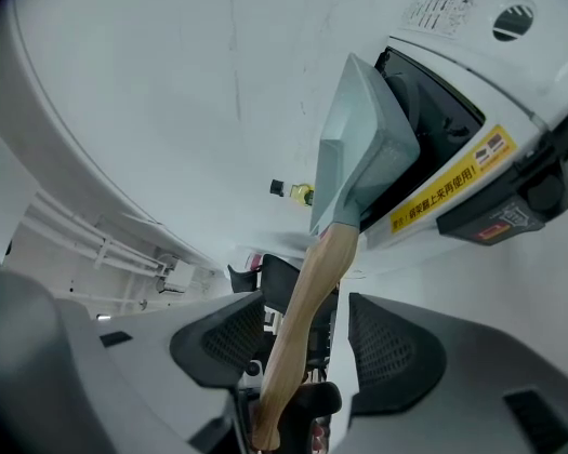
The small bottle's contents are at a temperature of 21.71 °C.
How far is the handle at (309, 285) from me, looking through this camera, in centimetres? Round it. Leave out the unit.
10

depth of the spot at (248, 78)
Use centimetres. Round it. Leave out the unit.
23

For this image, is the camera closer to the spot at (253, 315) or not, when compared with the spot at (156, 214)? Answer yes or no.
Yes

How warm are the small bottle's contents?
The small bottle's contents are at 21.71 °C.

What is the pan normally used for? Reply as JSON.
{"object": "pan", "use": "cooking food"}

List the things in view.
There is a pan with a handle, a small bottle, a white machine with a warning label, a white surface and two gripper fingers.

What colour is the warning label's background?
Yellow

